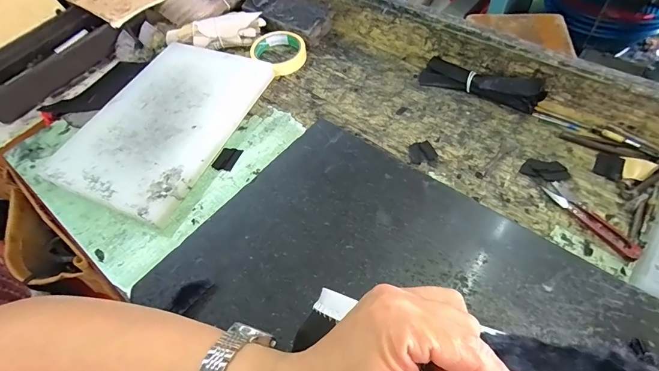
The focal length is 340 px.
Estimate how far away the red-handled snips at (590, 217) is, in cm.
38.0
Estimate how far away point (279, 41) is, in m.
0.57
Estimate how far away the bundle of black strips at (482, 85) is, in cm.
49.5
